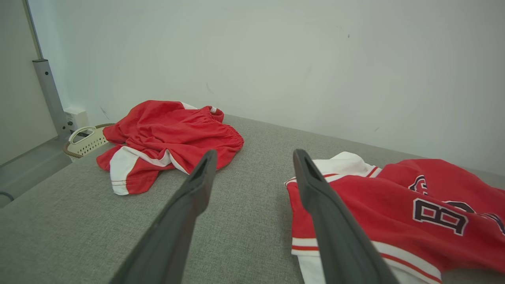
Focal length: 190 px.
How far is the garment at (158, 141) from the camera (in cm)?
27.0
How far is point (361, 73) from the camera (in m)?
0.535
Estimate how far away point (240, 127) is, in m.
0.417
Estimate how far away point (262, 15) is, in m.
0.523
